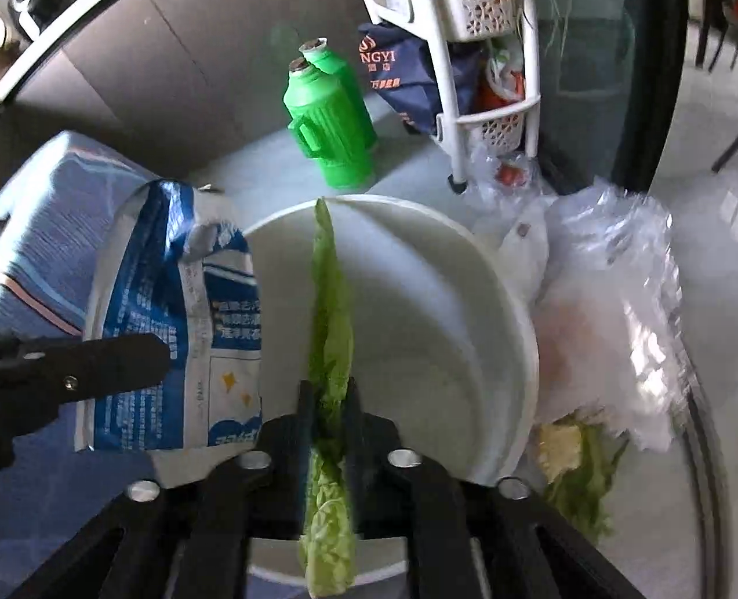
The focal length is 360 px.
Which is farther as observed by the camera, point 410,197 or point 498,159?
point 410,197

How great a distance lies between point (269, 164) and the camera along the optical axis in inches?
38.81

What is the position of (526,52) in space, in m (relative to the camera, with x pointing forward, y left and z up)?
(0.508, -0.316, 0.466)

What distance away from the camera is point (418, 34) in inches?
19.46

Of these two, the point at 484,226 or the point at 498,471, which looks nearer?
the point at 498,471

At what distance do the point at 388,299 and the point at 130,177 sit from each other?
0.251 meters

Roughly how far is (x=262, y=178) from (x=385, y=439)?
1002mm

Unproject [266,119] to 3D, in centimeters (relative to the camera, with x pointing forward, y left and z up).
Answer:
(98.7, 30.7, 57.2)

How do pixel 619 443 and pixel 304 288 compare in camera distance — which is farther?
pixel 619 443

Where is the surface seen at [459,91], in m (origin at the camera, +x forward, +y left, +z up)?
(0.570, -0.179, 0.385)

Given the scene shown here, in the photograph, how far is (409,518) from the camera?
0.066 m

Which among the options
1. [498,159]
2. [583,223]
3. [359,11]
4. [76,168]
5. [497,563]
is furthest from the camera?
[359,11]

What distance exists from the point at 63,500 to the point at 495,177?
82.4 centimetres

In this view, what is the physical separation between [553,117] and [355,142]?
45.2cm

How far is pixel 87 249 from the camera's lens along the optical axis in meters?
0.163

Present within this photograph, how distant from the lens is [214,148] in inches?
39.76

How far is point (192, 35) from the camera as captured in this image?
26.79 inches

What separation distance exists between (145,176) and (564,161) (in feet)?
2.499

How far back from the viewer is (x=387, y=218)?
0.189 meters

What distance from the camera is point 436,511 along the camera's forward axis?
0.208 feet

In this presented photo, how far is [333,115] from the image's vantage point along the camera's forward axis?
0.674 metres

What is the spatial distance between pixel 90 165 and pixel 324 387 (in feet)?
0.824

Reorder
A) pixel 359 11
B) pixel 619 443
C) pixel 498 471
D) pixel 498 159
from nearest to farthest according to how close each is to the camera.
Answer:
pixel 498 471, pixel 619 443, pixel 498 159, pixel 359 11
